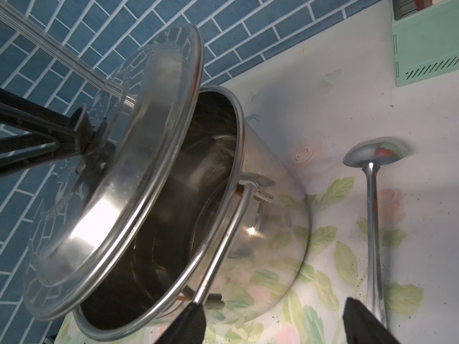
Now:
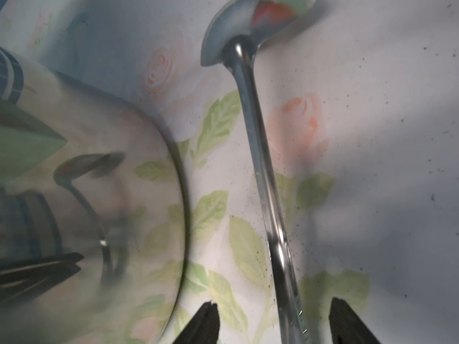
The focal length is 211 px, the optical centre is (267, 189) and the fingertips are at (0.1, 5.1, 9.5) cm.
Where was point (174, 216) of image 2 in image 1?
[300, 233]
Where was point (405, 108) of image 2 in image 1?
[450, 207]
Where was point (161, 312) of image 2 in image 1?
[274, 287]
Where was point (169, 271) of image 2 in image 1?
[287, 264]
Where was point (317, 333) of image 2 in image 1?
[387, 318]
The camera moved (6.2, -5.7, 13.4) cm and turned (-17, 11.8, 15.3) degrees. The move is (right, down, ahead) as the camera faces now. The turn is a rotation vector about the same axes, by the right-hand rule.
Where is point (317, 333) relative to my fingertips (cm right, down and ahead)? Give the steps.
In image 1: (387, 318)
Lens distortion: small
Without the rotation = (387, 318) rotated by (17, -11.8, -15.3) degrees = (343, 213)
Parallax in y = 213 - 333 = -120 px
Pixels from centre = 213 - 189 = 24 px
Depth = (focal length * move down - pixels from centre * move ahead) / parallax = (211 * (-5.7) - 24 * 13.4) / (-120) = (-1202.7 - 321.6) / (-120) = -1524.3 / (-120) = 12.7 cm
Right of the camera ≈ 3.0 cm
Down from the camera ≈ 8.1 cm
Offset = (right, down, depth) - fingertips = (3.0, 8.1, 12.7) - (0.1, 5.1, 9.5) = (2.9, 3.0, 3.2) cm
Between the fingers? no
